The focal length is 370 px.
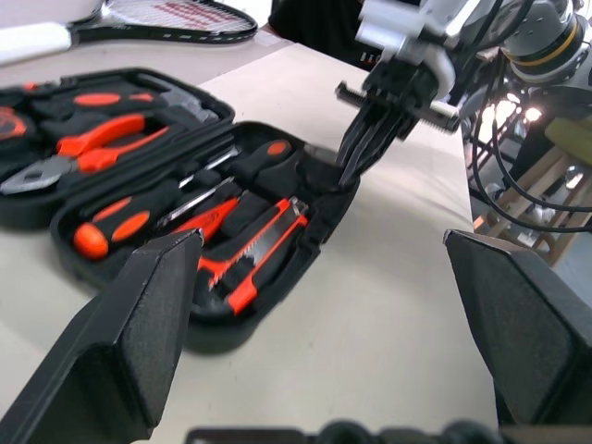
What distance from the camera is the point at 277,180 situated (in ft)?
1.022

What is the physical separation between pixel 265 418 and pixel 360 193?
240 mm

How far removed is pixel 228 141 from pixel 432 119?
0.583ft

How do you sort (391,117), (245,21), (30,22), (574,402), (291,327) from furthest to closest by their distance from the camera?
(245,21) > (30,22) > (391,117) > (291,327) > (574,402)

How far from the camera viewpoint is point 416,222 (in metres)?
0.358

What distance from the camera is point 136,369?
63mm

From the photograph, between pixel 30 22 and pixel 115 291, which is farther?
pixel 30 22

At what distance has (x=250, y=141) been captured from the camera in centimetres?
35.4

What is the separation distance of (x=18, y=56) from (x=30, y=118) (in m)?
0.130

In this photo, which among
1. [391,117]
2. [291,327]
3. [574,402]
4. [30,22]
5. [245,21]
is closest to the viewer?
[574,402]

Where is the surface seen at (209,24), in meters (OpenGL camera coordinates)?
(-0.150, 0.348, -0.629)

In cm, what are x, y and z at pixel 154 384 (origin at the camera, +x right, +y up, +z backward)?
(-2.7, -3.1, -7.0)

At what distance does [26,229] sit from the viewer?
8.53 inches

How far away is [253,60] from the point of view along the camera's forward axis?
58.2 cm

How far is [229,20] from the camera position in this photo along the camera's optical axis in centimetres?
68.3

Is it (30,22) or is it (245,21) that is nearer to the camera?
(30,22)

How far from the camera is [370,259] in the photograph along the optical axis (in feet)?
0.970

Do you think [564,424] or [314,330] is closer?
[564,424]

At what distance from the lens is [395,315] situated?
25.8 centimetres

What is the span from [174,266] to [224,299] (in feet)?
0.406

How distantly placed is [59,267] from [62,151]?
96mm

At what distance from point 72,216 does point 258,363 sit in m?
0.141

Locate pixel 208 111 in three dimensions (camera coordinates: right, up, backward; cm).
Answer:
(-8.6, 11.2, -36.1)
